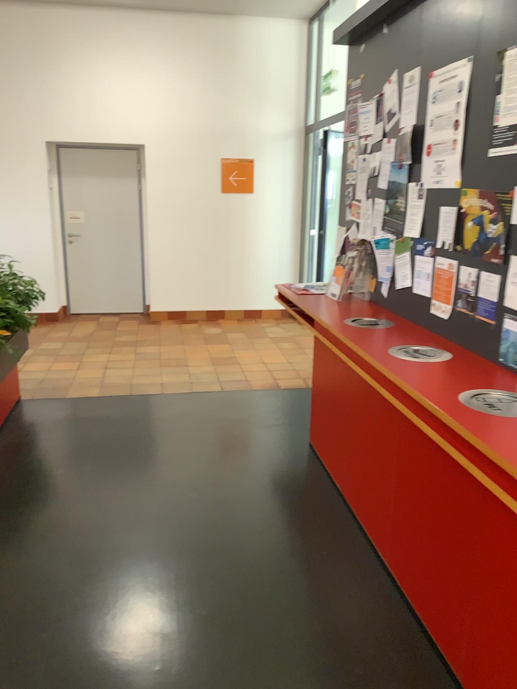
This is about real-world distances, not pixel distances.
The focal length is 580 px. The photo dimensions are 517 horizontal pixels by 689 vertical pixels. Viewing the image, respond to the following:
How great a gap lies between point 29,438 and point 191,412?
1.12 meters

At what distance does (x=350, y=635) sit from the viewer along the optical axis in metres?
2.14

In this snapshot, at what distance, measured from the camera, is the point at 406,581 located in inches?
89.1

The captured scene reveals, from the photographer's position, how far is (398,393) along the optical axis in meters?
2.27

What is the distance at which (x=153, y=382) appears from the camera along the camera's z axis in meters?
4.87

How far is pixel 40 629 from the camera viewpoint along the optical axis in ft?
7.01

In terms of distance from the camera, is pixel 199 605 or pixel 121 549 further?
pixel 121 549

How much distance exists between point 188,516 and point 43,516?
0.73 meters

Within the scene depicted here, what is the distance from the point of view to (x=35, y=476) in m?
3.29

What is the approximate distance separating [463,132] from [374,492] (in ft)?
5.46

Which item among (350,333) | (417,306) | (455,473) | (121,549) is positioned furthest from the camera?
(417,306)

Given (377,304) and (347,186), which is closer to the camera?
(377,304)

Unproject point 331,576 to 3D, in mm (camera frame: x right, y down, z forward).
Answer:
(316, 1025, 2467)

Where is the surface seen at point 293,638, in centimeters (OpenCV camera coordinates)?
(13, 112, 213)

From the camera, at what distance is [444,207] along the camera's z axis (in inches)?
111

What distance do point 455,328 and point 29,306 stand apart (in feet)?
10.1

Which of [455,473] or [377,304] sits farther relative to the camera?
[377,304]

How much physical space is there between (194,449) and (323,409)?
912 mm

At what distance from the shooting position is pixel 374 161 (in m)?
3.71

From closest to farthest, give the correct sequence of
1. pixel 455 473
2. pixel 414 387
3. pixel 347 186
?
1. pixel 455 473
2. pixel 414 387
3. pixel 347 186

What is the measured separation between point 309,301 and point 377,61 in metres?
1.58

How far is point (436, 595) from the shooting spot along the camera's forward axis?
2006 mm

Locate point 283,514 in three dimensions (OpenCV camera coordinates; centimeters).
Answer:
(13, 91, 294)
